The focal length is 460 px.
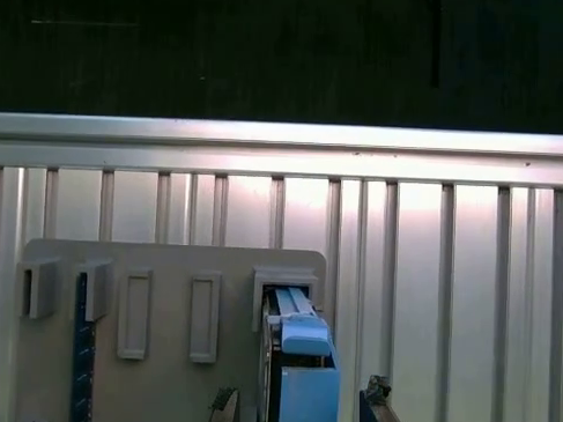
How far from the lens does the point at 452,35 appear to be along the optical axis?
1169 millimetres

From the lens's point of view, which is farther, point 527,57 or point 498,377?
point 527,57

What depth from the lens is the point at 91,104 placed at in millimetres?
1130

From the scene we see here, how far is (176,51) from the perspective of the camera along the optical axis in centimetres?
113.8

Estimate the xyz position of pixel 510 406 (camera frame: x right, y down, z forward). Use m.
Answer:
(0.160, 0.136, 0.320)

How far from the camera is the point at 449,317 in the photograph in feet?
1.054

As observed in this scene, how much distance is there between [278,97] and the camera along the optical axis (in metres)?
1.143

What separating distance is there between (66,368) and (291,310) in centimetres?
18.8

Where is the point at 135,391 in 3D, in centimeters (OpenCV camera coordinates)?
(-9.8, 12.1, 30.3)

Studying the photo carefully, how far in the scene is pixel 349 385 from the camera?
0.316m

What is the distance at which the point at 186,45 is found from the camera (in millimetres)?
1139

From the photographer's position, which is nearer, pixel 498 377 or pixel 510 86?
pixel 498 377

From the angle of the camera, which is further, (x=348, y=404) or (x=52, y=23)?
(x=52, y=23)

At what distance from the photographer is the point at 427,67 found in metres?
1.161

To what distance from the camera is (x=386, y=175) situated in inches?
12.70

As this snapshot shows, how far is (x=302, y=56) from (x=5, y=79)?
0.748 m

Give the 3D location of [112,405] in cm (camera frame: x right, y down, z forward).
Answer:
(-11.4, 13.1, 30.3)

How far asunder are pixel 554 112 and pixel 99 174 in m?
1.214

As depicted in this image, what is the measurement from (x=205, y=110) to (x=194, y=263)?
0.887 meters

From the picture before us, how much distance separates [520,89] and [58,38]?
117.7 centimetres

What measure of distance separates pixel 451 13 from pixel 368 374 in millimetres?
1118
